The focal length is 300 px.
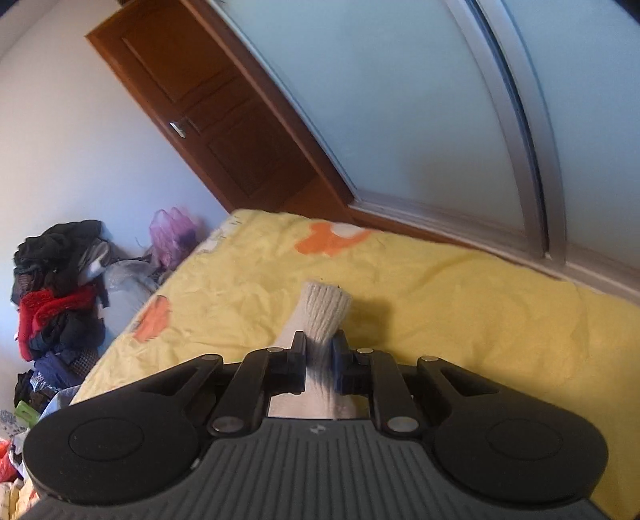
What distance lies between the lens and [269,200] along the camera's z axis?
7.182ft

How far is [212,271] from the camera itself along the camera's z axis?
372 millimetres

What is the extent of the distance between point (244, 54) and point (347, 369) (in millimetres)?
1130

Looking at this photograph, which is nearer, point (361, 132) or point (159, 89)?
point (361, 132)

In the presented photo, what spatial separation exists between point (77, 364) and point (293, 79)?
5.436ft

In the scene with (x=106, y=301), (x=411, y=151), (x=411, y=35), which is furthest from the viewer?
(x=106, y=301)

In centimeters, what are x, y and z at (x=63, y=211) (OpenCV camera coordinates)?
(-181.6, -40.2, 153.8)

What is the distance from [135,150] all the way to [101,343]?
51.31 inches

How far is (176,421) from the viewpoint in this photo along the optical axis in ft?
0.175

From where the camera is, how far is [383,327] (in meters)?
0.161

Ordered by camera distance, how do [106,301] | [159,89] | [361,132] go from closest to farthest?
[361,132], [106,301], [159,89]

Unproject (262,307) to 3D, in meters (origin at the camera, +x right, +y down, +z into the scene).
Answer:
(-0.045, 0.033, 0.244)

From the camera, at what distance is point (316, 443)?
0.169 feet

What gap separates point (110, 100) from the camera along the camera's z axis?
1.482 m

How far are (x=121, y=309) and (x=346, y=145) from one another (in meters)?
1.446

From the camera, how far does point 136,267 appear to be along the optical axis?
5.168ft

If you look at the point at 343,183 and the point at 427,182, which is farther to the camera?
the point at 343,183

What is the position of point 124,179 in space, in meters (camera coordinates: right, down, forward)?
(-1.352, -0.625, 1.714)

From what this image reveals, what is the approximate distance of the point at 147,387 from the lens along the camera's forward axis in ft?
0.221

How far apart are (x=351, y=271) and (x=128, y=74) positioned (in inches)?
89.97

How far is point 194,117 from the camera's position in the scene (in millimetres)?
1782

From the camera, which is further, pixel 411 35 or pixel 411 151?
pixel 411 151

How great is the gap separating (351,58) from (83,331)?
5.626ft
